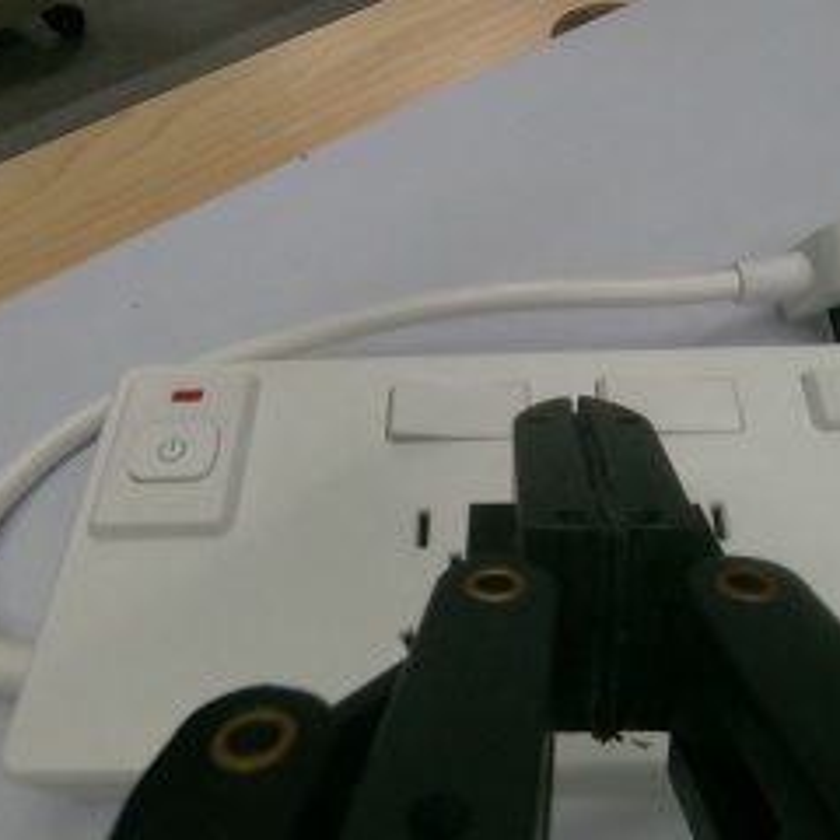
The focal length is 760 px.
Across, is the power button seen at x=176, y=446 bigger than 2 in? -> no
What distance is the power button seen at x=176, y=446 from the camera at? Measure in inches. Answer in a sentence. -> Looking through the camera, the power button seen at x=176, y=446 is about 6.1 in away.
